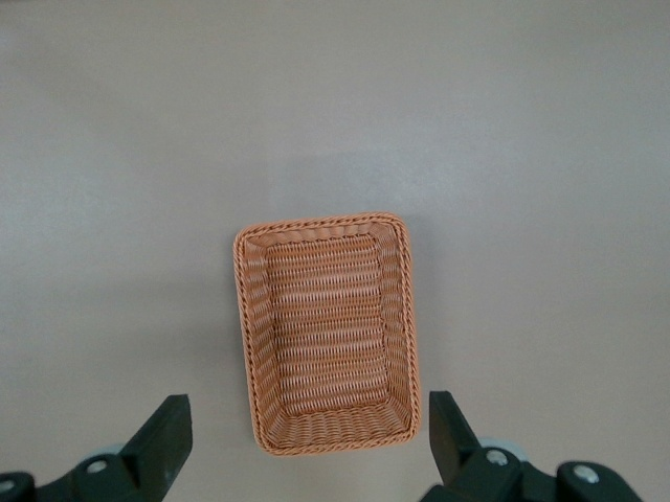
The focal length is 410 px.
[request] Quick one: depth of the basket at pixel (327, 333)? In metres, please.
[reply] 0.632 metres
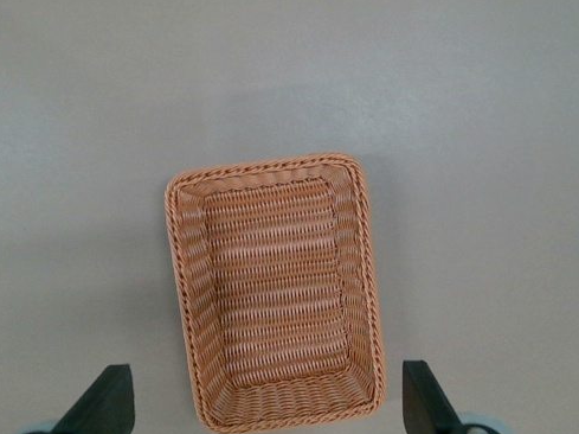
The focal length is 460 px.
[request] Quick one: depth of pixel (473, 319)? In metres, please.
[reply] 0.636 metres
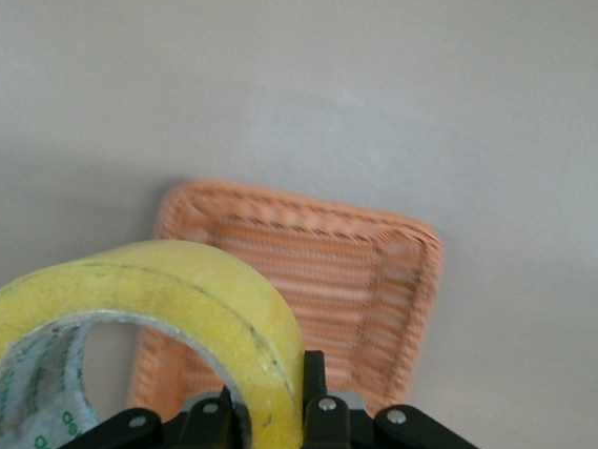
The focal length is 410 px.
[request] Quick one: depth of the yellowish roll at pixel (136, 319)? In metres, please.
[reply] 0.111 metres
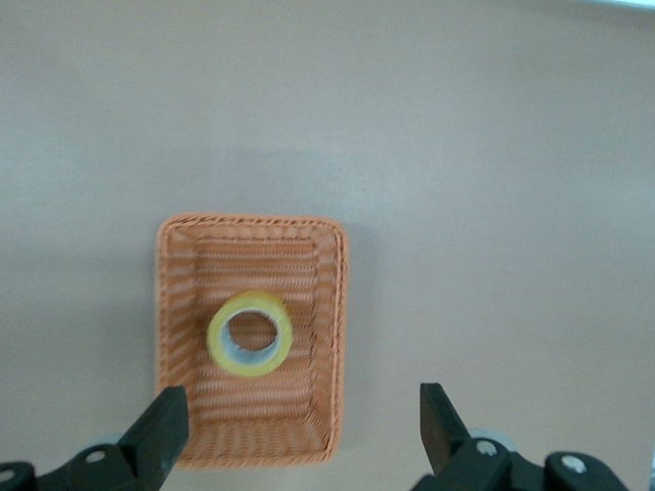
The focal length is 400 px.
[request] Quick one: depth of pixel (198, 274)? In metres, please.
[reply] 0.561 metres
